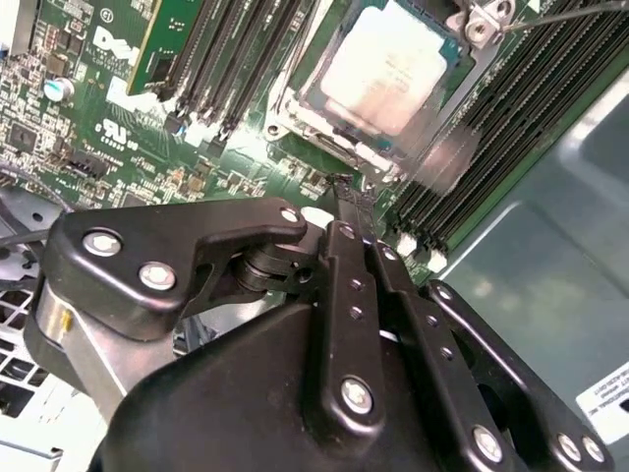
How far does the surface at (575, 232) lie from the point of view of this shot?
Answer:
15.7cm
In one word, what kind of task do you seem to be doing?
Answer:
Assembly
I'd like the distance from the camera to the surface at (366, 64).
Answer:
16.2cm
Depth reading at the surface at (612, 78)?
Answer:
17.1cm
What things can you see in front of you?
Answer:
I can see a green circuit board with a processor in its socket, rows of black memory slots, some cables, a grey metal panel and my black robotic fingers.
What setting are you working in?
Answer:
Inside an open computer case
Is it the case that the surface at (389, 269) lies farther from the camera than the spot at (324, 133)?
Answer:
nope
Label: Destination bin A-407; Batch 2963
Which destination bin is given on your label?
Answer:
The destination bin is A-407.
